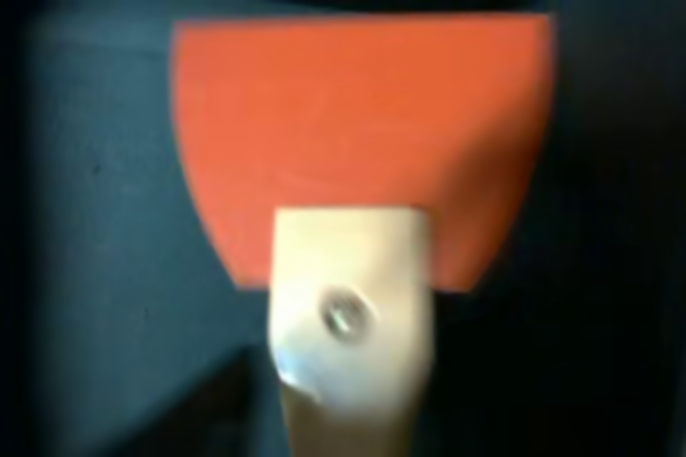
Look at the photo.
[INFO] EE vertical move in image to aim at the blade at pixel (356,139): up
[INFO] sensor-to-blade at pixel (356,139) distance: 84mm
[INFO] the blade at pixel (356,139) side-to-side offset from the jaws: left by 2mm
